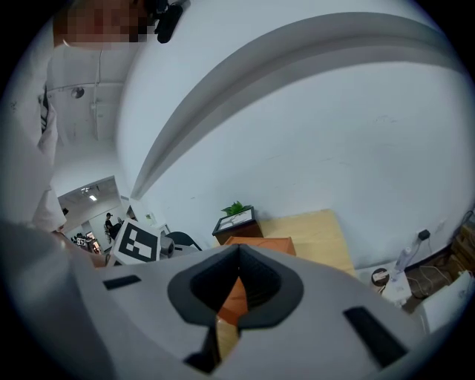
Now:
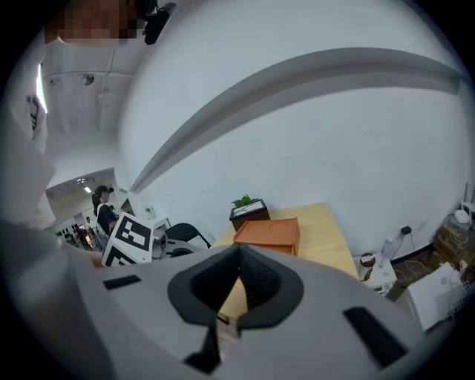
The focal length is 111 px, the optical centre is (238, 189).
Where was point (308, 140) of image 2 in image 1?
[306, 131]
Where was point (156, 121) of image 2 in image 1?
[142, 127]
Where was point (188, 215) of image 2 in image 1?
[183, 222]
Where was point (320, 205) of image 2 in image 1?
[325, 213]
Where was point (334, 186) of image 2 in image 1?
[342, 188]
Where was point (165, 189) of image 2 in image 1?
[161, 196]
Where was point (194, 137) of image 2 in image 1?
[179, 140]
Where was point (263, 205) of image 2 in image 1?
[252, 217]
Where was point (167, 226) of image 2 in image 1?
[166, 233]
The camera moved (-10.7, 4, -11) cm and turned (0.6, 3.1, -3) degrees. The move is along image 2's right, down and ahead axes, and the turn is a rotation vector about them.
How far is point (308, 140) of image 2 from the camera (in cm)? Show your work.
Same point in image 1: (306, 131)
Lens distortion: too large to triangulate
Depth by eye ≈ 52.5 cm
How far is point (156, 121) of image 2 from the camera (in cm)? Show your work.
Same point in image 1: (142, 127)
Lens distortion: too large to triangulate
Depth by eye ≈ 81.2 cm
